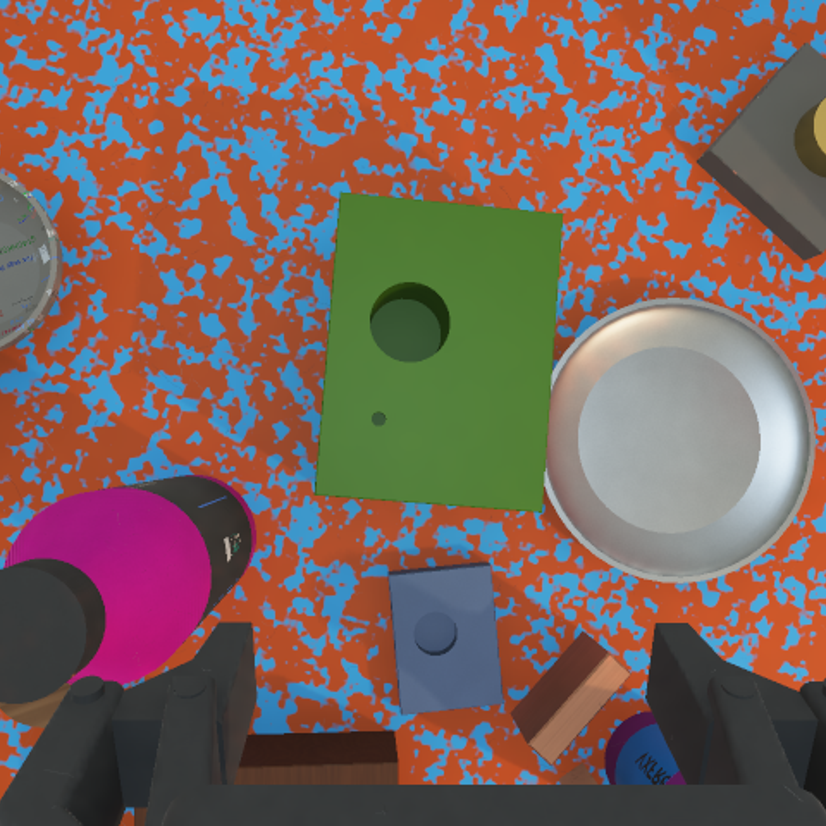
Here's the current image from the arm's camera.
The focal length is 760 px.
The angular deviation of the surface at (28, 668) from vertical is 90°.
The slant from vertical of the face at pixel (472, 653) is 90°.
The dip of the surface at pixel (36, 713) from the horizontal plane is 0°.
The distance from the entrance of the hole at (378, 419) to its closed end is 0.6cm.
